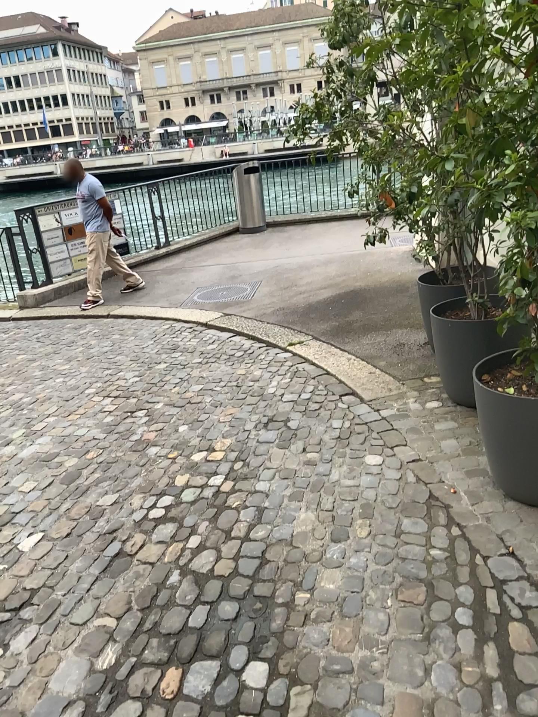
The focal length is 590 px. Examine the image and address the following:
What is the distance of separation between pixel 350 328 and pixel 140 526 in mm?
2842

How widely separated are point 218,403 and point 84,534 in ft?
4.63

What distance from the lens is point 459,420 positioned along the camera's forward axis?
3248mm

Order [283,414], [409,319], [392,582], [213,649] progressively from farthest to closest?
1. [409,319]
2. [283,414]
3. [392,582]
4. [213,649]

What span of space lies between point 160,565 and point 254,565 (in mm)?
383

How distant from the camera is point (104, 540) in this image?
255cm

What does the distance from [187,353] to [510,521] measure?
3.10 metres

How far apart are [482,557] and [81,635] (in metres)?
1.47

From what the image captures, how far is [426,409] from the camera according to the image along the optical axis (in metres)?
3.41

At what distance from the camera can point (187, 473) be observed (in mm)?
3018

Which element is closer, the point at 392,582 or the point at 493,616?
the point at 493,616

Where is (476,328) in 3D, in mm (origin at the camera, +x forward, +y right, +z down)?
(3141, 1104, -121)

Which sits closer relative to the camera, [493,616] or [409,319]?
[493,616]

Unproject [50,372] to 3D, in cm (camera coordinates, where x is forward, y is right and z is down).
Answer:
(477, -175, 18)

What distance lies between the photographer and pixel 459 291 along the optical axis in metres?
3.77

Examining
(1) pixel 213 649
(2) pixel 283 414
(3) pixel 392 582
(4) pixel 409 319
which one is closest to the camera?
(1) pixel 213 649

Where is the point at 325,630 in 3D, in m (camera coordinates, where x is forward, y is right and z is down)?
(1.94, 0.19, 0.91)

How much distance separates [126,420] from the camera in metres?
3.75

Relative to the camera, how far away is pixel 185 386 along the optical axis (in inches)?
165

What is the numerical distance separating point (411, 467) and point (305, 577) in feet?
2.93

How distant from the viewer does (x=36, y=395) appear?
4.33 meters

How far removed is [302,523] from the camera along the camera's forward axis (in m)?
2.49
